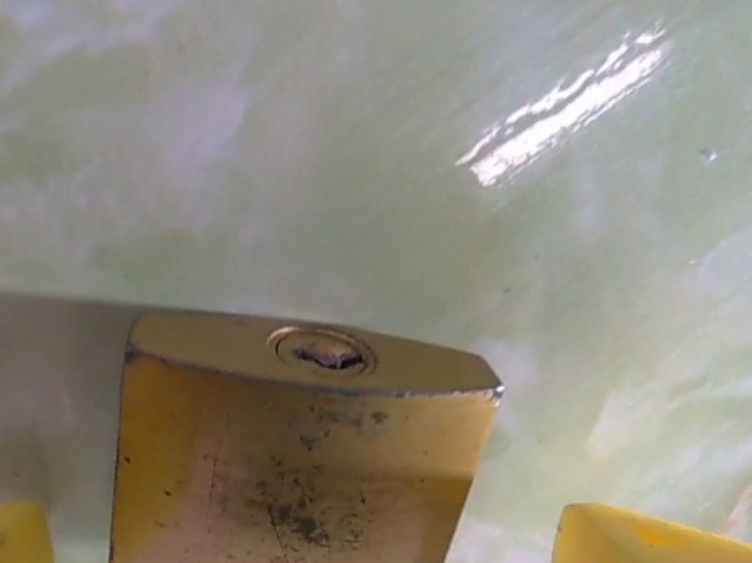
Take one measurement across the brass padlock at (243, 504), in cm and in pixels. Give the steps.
Actual span ≈ 4.6 cm
Opposite edges: (114, 495), (458, 521)
Apparent span = √((458 − 114)² + (521 − 495)²) = 345 px
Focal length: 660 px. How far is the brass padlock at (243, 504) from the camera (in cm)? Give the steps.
Distance = focal length × actual span / apparent span = 660 × 4.6 / 345 = 8.8 cm
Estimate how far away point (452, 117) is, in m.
0.082
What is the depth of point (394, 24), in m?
0.077
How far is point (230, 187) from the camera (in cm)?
8.3
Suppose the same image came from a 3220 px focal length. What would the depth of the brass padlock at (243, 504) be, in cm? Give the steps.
Distance = focal length × actual span / apparent span = 3220 × 4.6 / 345 = 42.9 cm
